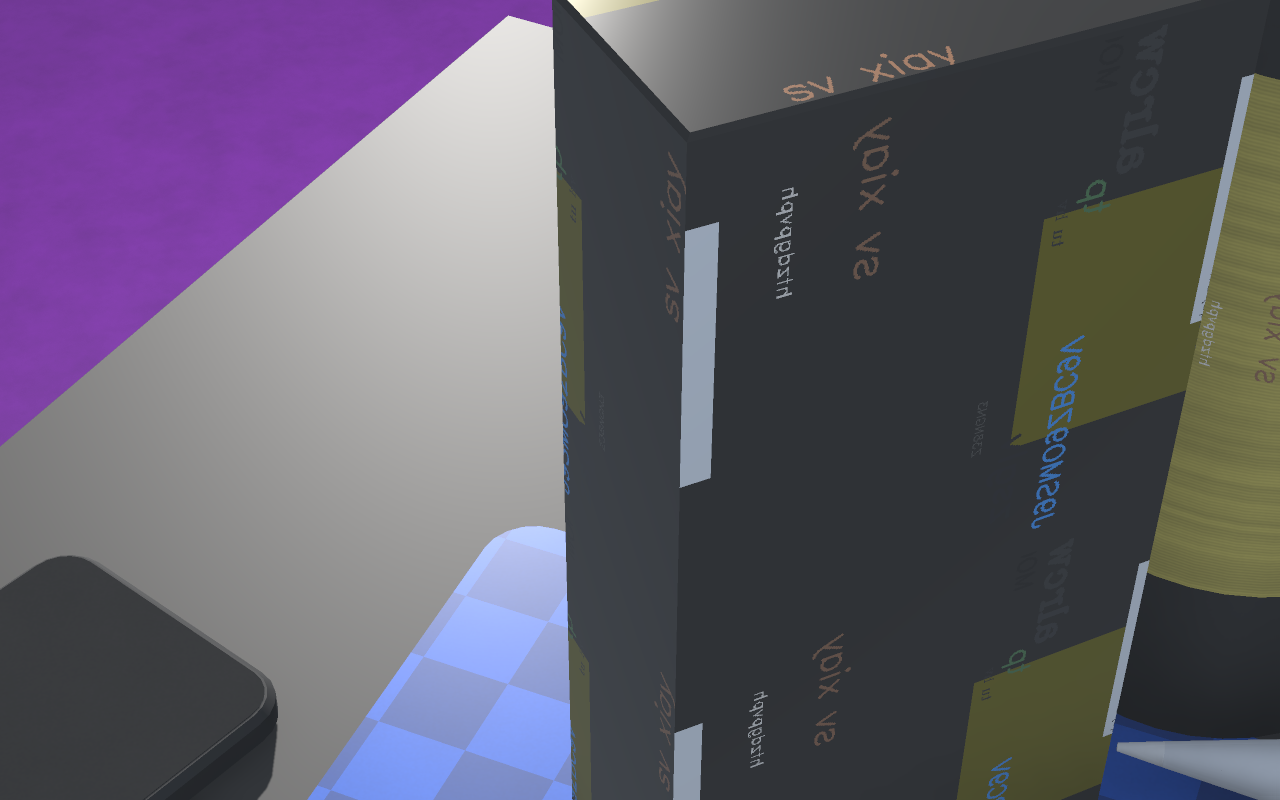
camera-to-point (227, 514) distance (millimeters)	479
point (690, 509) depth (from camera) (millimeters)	295
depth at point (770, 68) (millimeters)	268
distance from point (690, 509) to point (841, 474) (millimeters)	24
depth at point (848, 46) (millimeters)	272
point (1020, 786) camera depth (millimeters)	377
